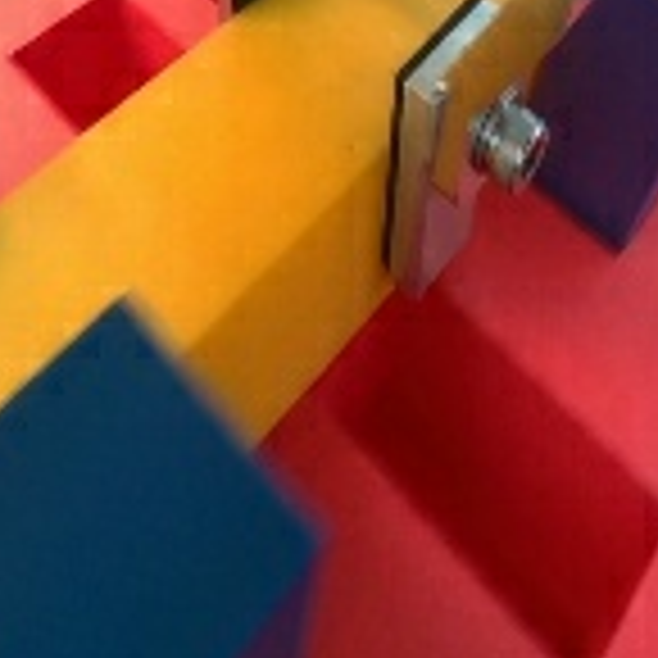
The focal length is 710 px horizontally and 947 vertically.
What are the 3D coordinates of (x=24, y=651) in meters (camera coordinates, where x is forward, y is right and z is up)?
(0.059, -0.026, -0.021)

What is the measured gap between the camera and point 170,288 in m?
0.10

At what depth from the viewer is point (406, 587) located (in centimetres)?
12.2

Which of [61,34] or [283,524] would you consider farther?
[61,34]

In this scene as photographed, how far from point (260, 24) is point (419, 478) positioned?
9.6 cm

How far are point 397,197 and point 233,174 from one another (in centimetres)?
2.9

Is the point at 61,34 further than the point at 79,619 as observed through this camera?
Yes

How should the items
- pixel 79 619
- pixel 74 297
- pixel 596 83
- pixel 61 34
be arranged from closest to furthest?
pixel 79 619
pixel 74 297
pixel 596 83
pixel 61 34

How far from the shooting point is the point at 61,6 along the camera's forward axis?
183mm

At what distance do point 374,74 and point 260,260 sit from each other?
3.7cm

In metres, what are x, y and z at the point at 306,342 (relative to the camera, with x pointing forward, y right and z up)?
(0.127, -0.004, -0.002)

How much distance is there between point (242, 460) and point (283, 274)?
1.73 inches

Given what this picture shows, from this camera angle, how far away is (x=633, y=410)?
142 mm

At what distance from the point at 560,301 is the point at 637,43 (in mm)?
41

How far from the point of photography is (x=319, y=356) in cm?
13.5

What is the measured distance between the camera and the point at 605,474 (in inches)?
5.60

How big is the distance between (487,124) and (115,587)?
0.08 meters

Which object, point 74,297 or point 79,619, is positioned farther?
point 74,297

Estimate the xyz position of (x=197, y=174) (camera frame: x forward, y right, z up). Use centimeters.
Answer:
(11.2, -2.1, 1.8)

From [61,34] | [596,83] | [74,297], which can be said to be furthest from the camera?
[61,34]

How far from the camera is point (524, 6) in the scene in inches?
4.24

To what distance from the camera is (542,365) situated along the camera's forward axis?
14.5 centimetres

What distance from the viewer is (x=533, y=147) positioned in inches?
4.36
